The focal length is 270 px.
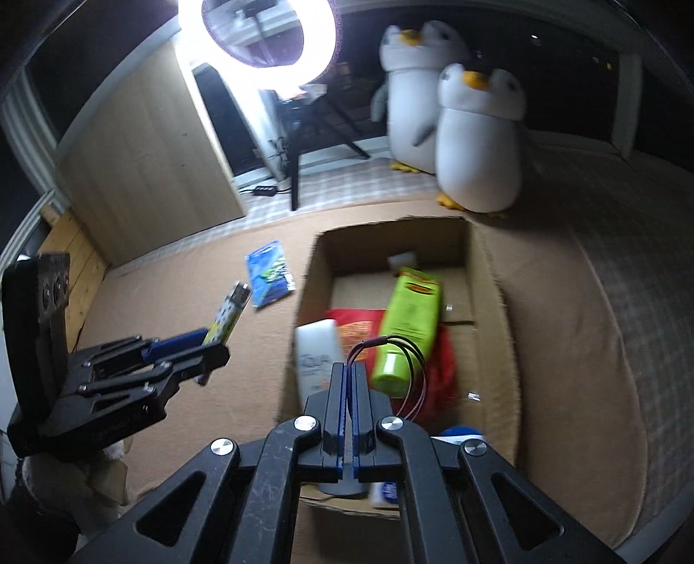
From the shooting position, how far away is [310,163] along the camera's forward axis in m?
0.526

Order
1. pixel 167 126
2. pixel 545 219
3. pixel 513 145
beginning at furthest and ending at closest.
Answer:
pixel 167 126, pixel 545 219, pixel 513 145

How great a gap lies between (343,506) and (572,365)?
0.248 meters

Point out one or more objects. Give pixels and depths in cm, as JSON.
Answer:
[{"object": "cardboard box", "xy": [481, 268], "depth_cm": 23.4}, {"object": "red packet", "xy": [353, 331], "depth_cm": 23.0}, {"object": "wooden cabinet", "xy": [143, 164], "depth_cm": 38.6}, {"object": "blue packet", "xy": [269, 273], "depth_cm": 36.2}, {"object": "brown mat", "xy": [173, 295], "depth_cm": 41.7}, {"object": "green tube", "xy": [410, 321], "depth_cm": 22.0}]

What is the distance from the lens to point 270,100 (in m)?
0.411

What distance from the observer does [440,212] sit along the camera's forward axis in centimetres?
35.3

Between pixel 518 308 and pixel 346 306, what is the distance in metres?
0.193

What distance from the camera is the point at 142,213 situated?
475 mm

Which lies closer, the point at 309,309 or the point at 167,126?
the point at 309,309

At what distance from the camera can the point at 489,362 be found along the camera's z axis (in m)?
0.208

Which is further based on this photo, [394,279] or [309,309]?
[394,279]

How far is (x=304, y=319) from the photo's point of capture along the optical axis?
0.244 meters

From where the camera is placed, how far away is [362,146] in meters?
0.500

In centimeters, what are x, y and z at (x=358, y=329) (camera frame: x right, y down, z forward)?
(0.9, 2.4, 23.0)

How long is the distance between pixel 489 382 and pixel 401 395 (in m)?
0.089

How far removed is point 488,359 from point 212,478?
8.85 inches

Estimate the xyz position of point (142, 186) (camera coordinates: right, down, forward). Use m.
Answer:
(-0.458, -0.255, 0.423)

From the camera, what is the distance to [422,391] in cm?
17.8
